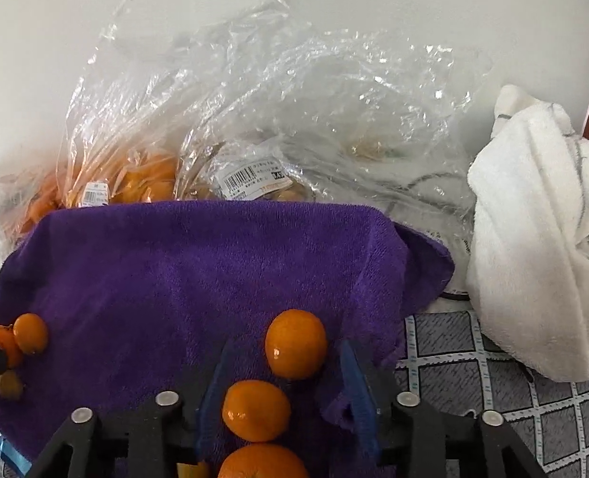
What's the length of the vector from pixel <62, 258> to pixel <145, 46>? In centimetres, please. around 22.5 cm
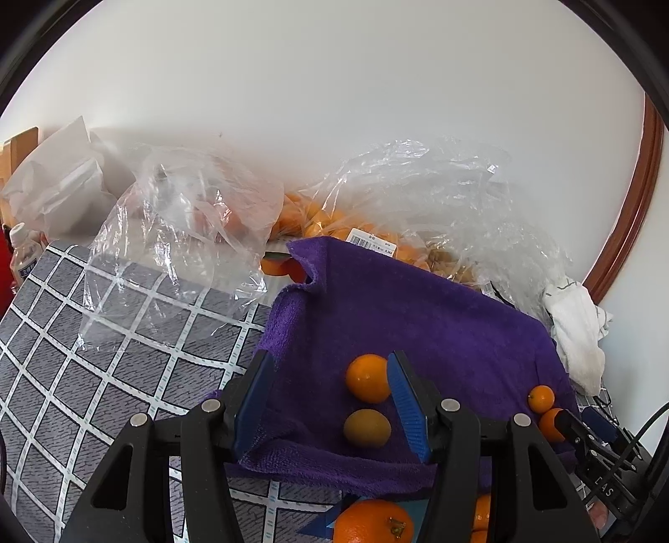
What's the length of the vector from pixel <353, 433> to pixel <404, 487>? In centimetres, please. around 4.5 cm
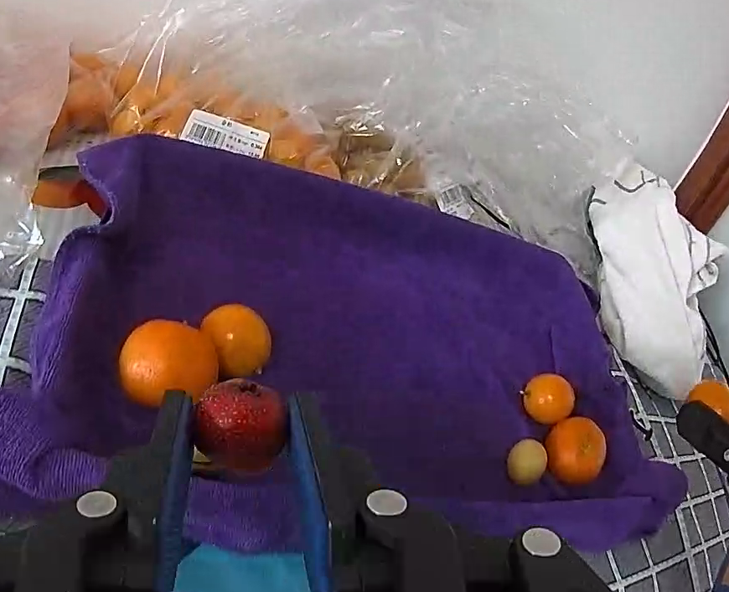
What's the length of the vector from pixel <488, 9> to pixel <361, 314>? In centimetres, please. around 29.6 cm
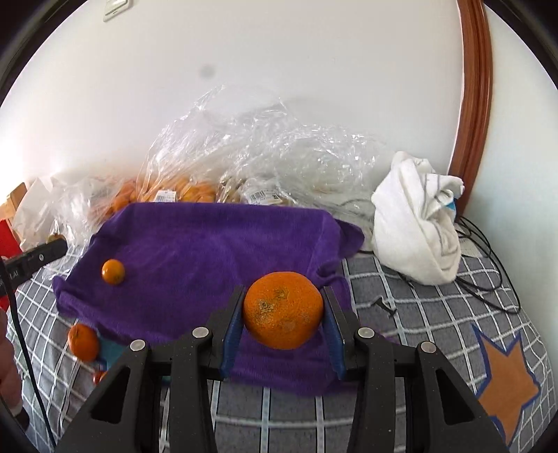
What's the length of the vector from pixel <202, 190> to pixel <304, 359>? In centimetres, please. around 31.1 cm
